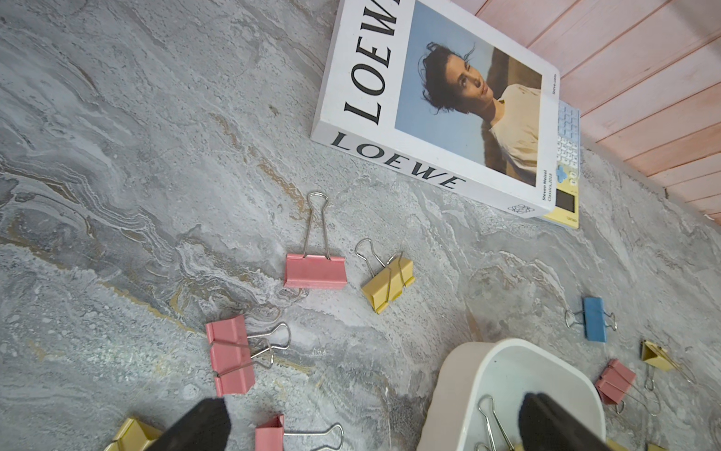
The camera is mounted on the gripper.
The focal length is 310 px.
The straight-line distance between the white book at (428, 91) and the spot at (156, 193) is 0.244 m.
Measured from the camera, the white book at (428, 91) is 0.295 m away.
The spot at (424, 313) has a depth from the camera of 0.303 m.
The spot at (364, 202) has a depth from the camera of 0.300 m.
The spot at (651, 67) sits 0.354 m from the camera.
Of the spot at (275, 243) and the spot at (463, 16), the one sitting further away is the spot at (463, 16).
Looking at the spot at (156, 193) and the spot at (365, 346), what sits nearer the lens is the spot at (156, 193).
